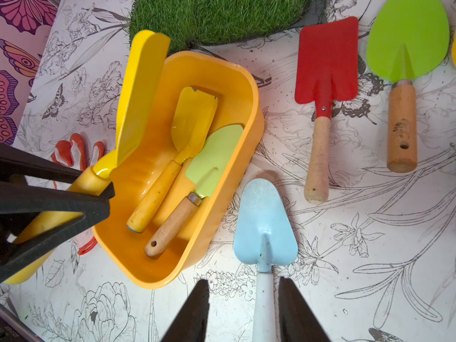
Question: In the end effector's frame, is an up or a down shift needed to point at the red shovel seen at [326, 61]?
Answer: To aim directly at the red shovel seen at [326, 61], the end effector must shift, in its own frame, up.

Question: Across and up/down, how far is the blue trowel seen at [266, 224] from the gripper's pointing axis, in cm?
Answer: Move the gripper 2 cm to the right and 7 cm down.

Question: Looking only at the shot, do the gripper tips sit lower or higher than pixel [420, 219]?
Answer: In the shot, the gripper tips appear lower than pixel [420, 219].

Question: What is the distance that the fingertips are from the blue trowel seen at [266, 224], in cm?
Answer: 14 cm from the fingertips.

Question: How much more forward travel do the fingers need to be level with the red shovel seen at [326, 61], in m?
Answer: It's 0.21 m.

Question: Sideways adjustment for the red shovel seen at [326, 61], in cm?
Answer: About 9 cm to the right.

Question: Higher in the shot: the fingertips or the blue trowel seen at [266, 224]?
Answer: In the shot, the blue trowel seen at [266, 224] appears higher than the fingertips.

